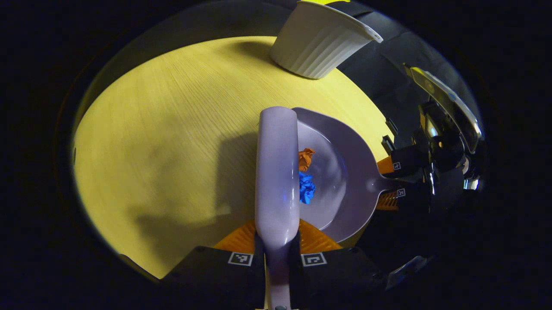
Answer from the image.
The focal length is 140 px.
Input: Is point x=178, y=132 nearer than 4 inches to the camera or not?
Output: no
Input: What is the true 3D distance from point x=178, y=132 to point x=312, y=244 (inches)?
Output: 7.4 inches
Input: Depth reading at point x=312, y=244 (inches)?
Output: 3.2 inches
